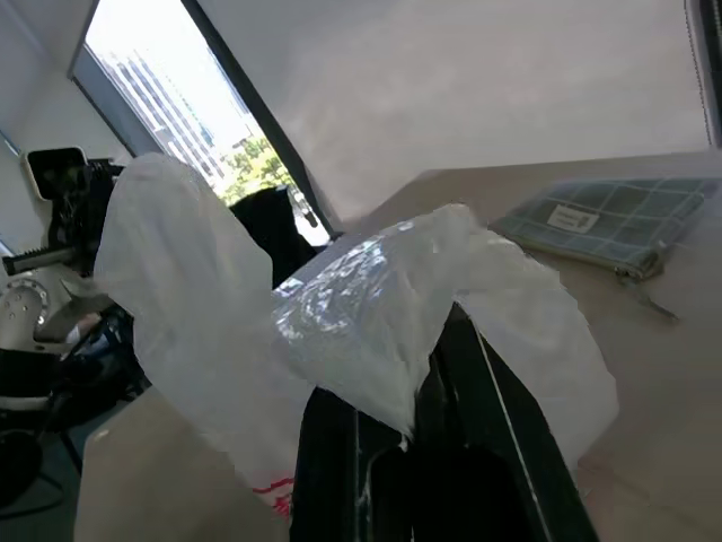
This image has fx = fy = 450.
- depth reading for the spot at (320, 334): 7.0 cm.
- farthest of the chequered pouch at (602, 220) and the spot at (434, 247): The chequered pouch at (602, 220).
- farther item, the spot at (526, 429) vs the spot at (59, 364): The spot at (59, 364).
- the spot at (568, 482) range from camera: 5.7 cm.
